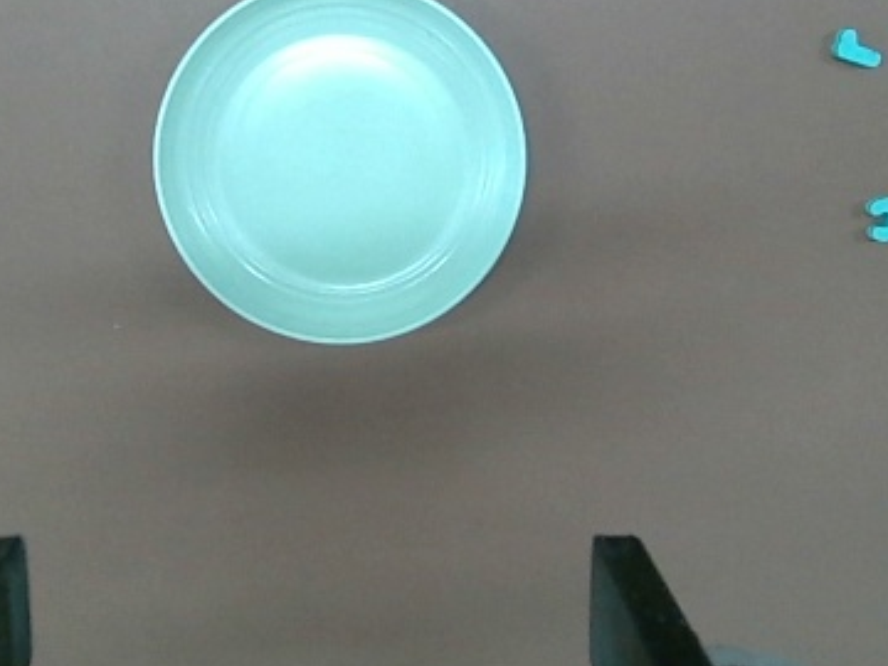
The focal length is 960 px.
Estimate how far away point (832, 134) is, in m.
0.531
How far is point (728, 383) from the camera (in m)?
0.550
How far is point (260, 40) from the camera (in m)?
0.509
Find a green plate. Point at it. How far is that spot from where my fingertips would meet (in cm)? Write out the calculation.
Where the fingertips would meet: pixel (312, 557), depth ≈ 16.4 cm
Green plate: pixel (341, 124), depth ≈ 52.1 cm
Ahead = object depth - fingertip depth = 52.1 - 16.4 = 35.7 cm
Right of the fingertips ≈ -0.7 cm
Down from the fingertips ≈ -10.1 cm
Total distance = √(ahead² + right² + down²) = √(35.7² + (-0.7)² + (-10.1)²) = 37.1 cm
